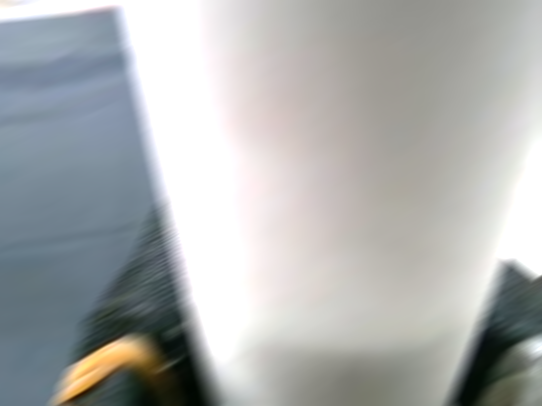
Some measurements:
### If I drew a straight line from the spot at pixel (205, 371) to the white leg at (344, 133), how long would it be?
1.5 inches

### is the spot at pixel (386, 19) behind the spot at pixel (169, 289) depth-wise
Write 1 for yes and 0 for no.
0

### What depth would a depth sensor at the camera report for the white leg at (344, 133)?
1.8 inches

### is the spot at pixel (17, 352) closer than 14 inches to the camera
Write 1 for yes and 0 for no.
1

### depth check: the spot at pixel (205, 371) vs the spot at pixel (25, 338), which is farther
the spot at pixel (25, 338)

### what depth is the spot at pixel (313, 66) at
1.7 inches

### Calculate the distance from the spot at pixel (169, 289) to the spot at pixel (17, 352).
9.0 inches

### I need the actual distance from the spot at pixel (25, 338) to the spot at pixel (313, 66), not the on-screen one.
10.4 inches

